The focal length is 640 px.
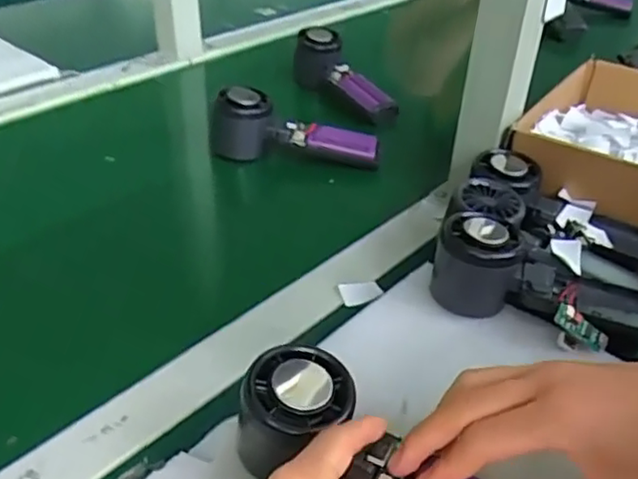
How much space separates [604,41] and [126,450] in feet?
3.178

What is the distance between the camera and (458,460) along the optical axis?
0.286 meters

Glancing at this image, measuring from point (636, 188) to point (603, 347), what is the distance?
150 mm

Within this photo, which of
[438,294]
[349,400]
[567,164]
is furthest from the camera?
[567,164]

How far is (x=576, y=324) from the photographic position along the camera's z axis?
39.8cm

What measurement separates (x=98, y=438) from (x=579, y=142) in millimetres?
456

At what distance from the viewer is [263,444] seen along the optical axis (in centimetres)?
29.5

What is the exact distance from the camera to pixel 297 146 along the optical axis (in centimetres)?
61.3

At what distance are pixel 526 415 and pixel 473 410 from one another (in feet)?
0.081

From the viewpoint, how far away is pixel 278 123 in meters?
0.614

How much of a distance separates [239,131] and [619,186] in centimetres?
33.1

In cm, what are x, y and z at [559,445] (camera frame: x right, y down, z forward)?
(10.4, 8.9, 26.9)

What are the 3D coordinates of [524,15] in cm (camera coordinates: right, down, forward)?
(21.1, -22.9, 66.6)

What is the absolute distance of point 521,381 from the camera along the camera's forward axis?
0.296 m

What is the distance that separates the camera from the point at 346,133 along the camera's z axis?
24.36 inches

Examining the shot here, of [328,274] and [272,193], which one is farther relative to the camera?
[272,193]

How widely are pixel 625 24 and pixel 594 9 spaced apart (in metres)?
0.064

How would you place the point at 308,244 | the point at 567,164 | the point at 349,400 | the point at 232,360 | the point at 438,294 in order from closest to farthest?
the point at 349,400
the point at 232,360
the point at 438,294
the point at 567,164
the point at 308,244

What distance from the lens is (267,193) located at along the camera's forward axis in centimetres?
66.6

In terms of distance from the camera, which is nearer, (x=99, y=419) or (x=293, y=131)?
(x=99, y=419)

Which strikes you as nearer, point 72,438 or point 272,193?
point 72,438

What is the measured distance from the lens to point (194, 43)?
832 mm

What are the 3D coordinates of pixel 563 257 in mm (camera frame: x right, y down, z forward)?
(173, 13, 450)
